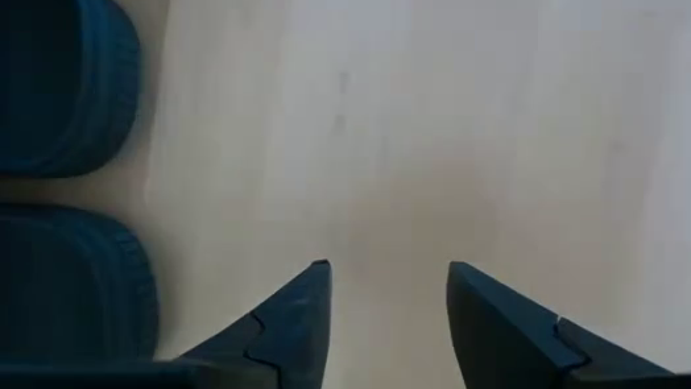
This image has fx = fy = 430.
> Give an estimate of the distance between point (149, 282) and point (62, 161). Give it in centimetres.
5.2 centimetres
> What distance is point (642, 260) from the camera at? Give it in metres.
0.146 metres
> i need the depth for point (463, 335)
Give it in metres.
0.091 metres
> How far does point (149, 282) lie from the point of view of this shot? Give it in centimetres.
16.0 centimetres
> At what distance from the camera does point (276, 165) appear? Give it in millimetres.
159 millimetres
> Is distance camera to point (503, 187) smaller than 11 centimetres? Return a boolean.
false
